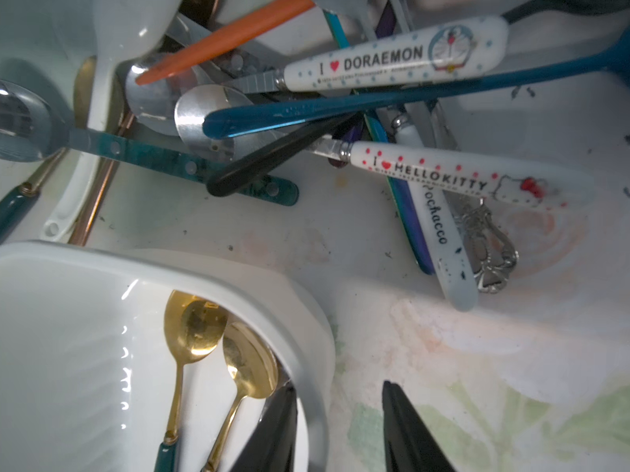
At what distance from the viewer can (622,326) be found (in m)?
0.109

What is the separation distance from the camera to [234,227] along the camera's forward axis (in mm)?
155

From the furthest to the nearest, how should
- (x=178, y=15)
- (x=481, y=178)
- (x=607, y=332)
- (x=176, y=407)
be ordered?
(x=176, y=407) > (x=178, y=15) > (x=607, y=332) > (x=481, y=178)

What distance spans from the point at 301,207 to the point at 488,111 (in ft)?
0.317

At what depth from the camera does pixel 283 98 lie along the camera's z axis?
0.127m

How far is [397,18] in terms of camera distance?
0.354 ft

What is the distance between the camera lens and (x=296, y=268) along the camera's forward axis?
0.147 m

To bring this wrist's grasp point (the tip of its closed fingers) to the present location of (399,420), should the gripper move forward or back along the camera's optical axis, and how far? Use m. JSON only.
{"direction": "back", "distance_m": 0.022}

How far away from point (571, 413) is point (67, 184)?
31.0 cm

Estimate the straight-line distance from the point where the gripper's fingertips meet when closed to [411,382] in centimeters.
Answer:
6.6

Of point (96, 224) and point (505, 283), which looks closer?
point (505, 283)

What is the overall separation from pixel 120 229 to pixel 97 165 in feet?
0.126

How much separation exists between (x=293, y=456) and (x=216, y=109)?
136 millimetres

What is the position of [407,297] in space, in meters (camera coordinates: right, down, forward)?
(0.048, 0.030, 0.133)

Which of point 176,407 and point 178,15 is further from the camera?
point 176,407

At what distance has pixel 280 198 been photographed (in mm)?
139

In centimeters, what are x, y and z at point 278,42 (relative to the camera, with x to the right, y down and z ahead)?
(-1.8, -9.0, 13.5)

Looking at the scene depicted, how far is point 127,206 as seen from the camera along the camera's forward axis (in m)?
0.173

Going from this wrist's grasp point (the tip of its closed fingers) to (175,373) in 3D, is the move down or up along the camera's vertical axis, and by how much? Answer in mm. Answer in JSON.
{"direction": "down", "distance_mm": 29}

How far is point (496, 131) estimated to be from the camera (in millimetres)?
115

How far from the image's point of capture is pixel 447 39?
8.6 centimetres

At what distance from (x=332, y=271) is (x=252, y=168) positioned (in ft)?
0.207

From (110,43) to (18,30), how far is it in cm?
10.0

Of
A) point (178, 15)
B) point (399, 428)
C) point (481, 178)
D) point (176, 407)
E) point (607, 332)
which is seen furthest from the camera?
point (176, 407)

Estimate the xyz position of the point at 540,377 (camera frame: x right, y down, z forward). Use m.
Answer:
(0.108, 0.063, 0.121)

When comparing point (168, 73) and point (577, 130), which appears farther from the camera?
point (168, 73)

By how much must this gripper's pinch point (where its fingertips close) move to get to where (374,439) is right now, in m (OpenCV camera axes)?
(0.028, 0.055, 0.051)
